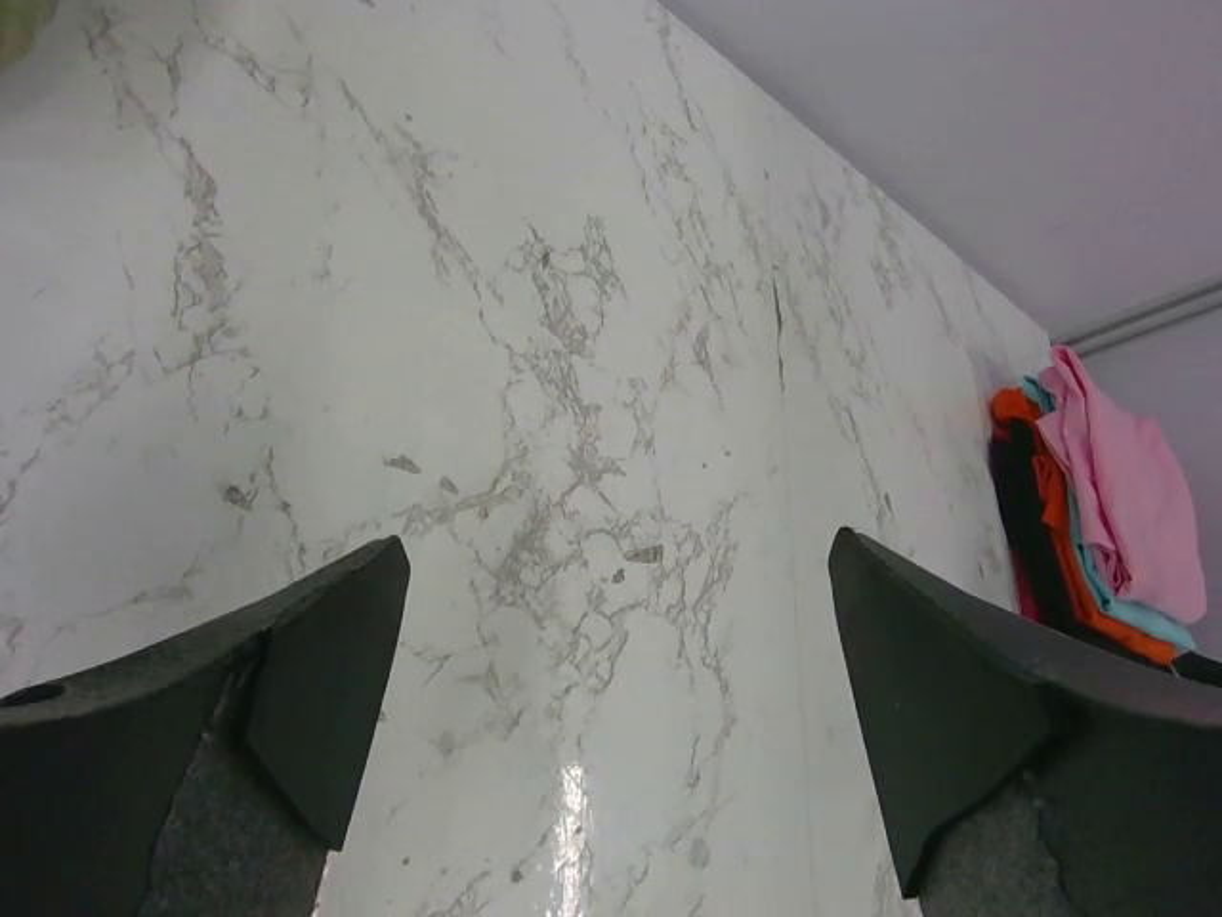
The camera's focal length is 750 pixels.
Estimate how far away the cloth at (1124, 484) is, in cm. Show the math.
Actual size ~ 26.6 cm
Edges: (1068, 350), (1182, 621)
Size in pixels = sqrt((1182 - 1068)**2 + (621 - 350)**2) = 294 px
Depth = focal length * actual size / size in pixels = 750 * 26.6 / 294 = 67.9 cm
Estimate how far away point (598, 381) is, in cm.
37.4
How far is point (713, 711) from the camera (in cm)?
35.9
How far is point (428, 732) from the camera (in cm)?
26.8
